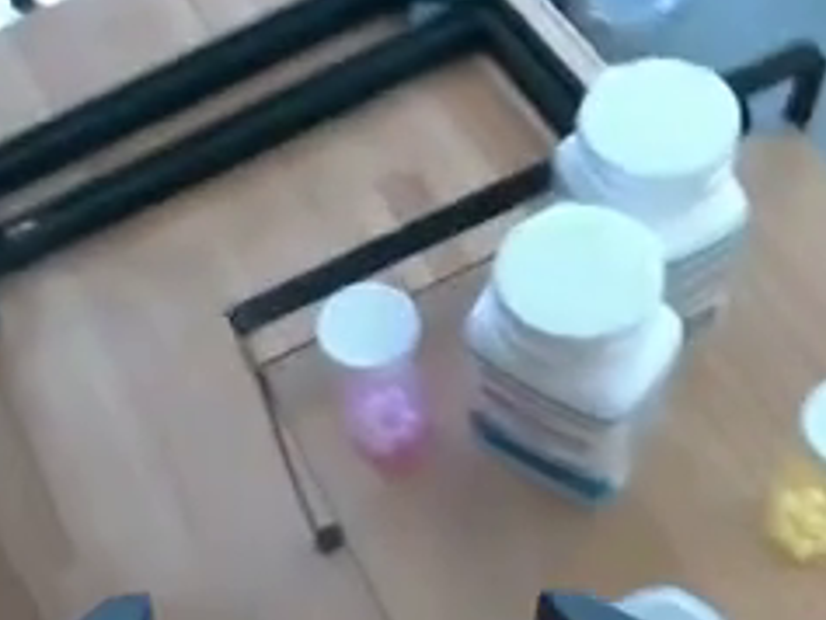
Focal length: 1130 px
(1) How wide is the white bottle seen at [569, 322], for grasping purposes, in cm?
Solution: About 4.9 centimeters across.
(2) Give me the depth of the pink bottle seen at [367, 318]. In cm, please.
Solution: The depth is 33.7 centimeters.
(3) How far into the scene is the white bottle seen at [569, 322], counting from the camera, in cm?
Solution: It's roughly 25.8 centimeters from the lens.
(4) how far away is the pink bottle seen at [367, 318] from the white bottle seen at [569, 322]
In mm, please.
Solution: roughly 88 millimeters
